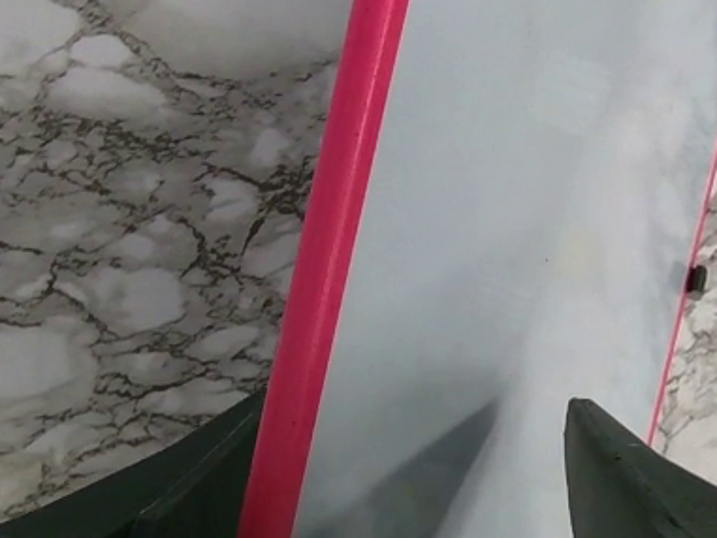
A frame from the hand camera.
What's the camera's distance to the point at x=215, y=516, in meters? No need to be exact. 0.10 meters.
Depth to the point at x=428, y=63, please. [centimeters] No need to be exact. It's roughly 11 centimeters from the lens.
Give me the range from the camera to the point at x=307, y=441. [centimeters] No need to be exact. Roughly 10 centimeters from the viewpoint.
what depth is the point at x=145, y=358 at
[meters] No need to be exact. That's 0.27 meters.
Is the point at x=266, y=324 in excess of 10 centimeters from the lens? yes
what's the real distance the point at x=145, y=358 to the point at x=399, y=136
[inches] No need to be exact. Somewhere around 7 inches.
